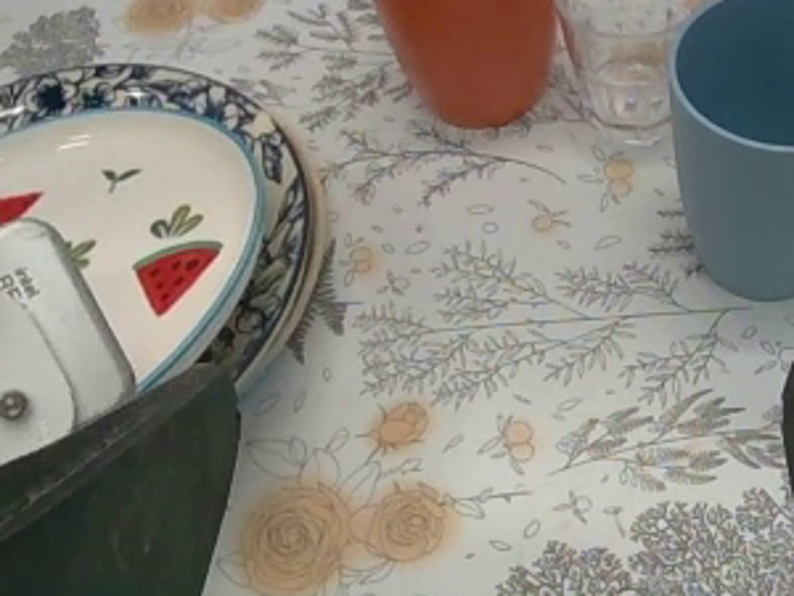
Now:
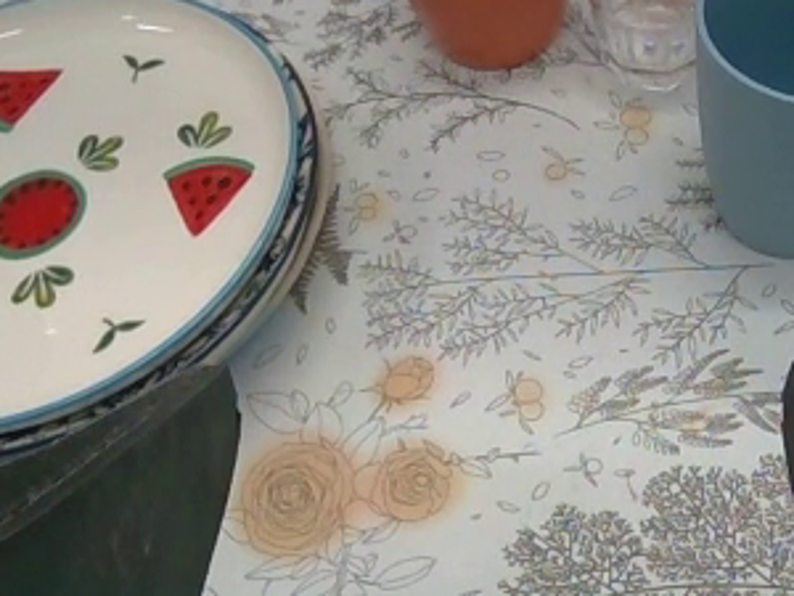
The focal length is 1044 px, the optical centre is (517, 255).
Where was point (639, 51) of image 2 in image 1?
[620, 108]
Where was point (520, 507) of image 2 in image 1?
[512, 545]
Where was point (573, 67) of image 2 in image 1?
[557, 124]
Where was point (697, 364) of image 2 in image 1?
[681, 404]
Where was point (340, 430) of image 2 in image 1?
[337, 474]
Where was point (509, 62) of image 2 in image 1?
[496, 120]
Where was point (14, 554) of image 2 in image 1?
on the gripper
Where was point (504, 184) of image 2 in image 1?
[493, 236]
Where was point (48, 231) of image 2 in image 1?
hidden
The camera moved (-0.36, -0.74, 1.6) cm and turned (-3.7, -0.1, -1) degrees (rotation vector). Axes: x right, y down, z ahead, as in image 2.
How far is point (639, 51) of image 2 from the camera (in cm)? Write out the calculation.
Match in image 1: (620, 108)
Lens distortion: small
Without the rotation = (620, 108) rotated by (3.7, 0.1, 1) degrees = (626, 40)
Shift in x = 626 − 639 = -13 px
Pixels from centre = 626 − 517 = 109 px
Depth = (focal length × move right − pixels from centre × move ahead) / shift = (1044 × (-0.36) − 109 × 1.6) / (-13) = (-375.84 − 174.4) / (-13) = -550.24 / (-13) = 42.3 cm
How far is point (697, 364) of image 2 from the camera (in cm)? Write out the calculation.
Match in image 1: (681, 404)
Lens distortion: small
Without the rotation = (681, 404) rotated by (3.7, 0.1, 1) degrees = (680, 339)
Shift in y = 339 − 364 = -25 px
Pixels from centre = 339 − 255 = 84 px
Depth = (focal length × move down − pixels from centre × move ahead) / shift = (1044 × (-0.74) − 84 × 1.6) / (-25) = (-772.56 − 134.4) / (-25) = -906.96 / (-25) = 36.3 cm
